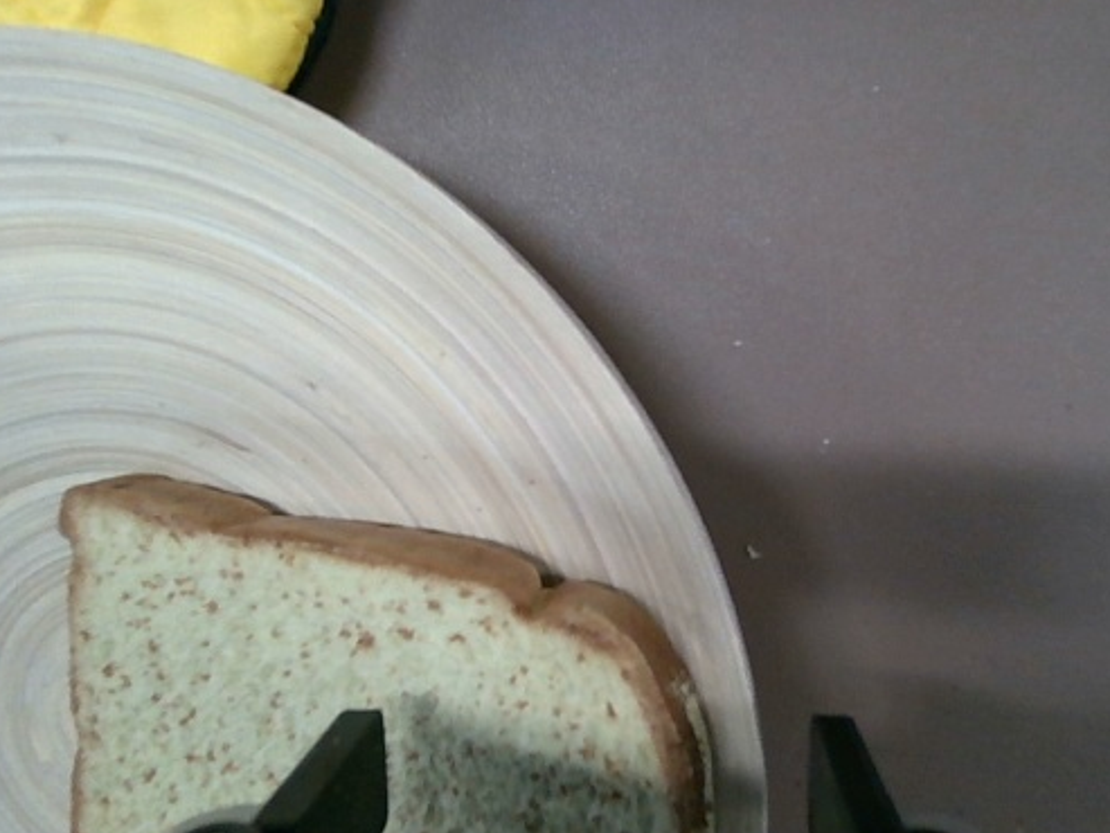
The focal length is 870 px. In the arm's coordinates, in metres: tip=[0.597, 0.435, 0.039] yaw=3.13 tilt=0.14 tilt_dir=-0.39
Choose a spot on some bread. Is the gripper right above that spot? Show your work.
Bread: at (233, 622)
Where the gripper would land: (603, 746)
Offset right in the picture ≈ -0.075 m
Offset up in the picture ≈ 0.021 m
Picture right, in the arm's axes = (cos(yaw), sin(yaw)) = (cos(3.13), sin(3.13)) = (-1.000, 0.012)
Picture up, in the arm's axes = (-sin(yaw), cos(yaw)) = (-0.012, -1.000)
Move = offset right * picture right + offset up * picture up = -0.075 * (-1.000, 0.012) + 0.021 * (-0.012, -1.000) = (0.075, -0.022) m
Target = tip + move = (0.597, 0.435) + (0.075, -0.022) = (0.672, 0.413) m
Length of the move = sqrt(0.075^2 + (-0.022)^2) = 0.078 m
Lined up (within 0.02 m)? 0.078 >= 0.02, so no
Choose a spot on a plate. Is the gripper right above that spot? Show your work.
Plate: at (197, 284)
Where the gripper would land: (603, 746)
Offset right in the picture ≈ -0.086 m
Offset up in the picture ≈ 0.090 m
Picture right, in the arm's axes = (cos(yaw), sin(yaw)) = (cos(3.13), sin(3.13)) = (-1.000, 0.012)
Picture up, in the arm's axes = (-sin(yaw), cos(yaw)) = (-0.012, -1.000)
Move = offset right * picture right + offset up * picture up = -0.086 * (-1.000, 0.012) + 0.090 * (-0.012, -1.000) = (0.085, -0.091) m
Target = tip + move = (0.597, 0.435) + (0.085, -0.091) = (0.682, 0.344) m
Length of the move = sqrt(0.085^2 + (-0.091)^2) = 0.125 m
Lined up (within 0.02 m)? 0.125 >= 0.02, so no
